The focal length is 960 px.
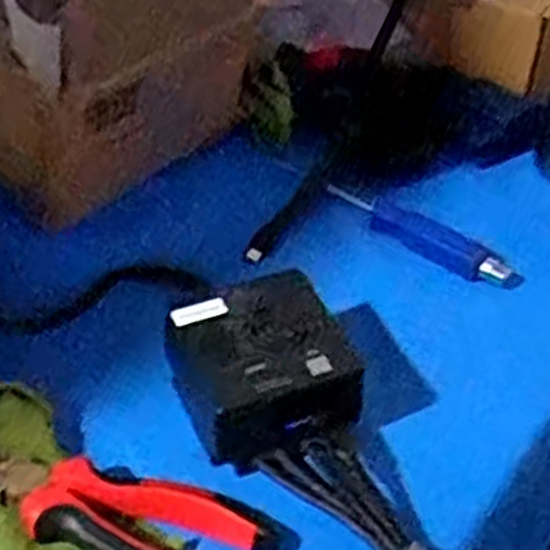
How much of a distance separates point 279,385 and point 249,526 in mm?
64

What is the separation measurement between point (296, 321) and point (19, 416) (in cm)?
13.7

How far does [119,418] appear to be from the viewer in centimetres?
47.0

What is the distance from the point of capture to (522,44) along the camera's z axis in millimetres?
640

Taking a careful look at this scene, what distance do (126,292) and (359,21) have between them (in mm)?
253

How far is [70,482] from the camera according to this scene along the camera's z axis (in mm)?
413

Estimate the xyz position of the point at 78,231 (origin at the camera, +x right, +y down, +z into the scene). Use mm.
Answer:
(-112, -24, 553)

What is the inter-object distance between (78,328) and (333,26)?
27.6cm

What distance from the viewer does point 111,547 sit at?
1.269 feet

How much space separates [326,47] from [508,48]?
0.389 feet

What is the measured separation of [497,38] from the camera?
0.65m

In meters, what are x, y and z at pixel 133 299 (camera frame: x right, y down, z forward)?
(-0.078, 0.014, 0.526)

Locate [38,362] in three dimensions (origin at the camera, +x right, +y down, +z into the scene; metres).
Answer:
(-0.122, 0.045, 0.495)

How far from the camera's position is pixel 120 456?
459 millimetres

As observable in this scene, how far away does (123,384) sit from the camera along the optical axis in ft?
1.59

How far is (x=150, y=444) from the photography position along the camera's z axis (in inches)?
18.13

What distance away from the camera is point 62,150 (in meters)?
0.53
